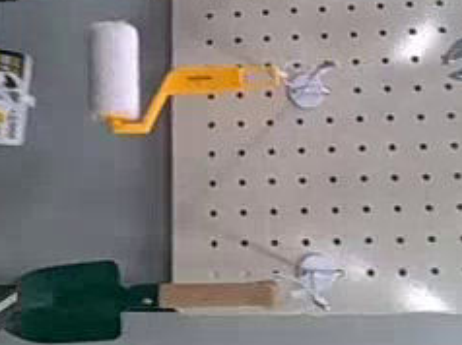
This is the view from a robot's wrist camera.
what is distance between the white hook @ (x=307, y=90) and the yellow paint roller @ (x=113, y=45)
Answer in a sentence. The Euclidean distance from the white hook @ (x=307, y=90) to the yellow paint roller @ (x=113, y=45) measures 0.191m.
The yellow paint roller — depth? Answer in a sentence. The yellow paint roller sits 0.330m from the camera.
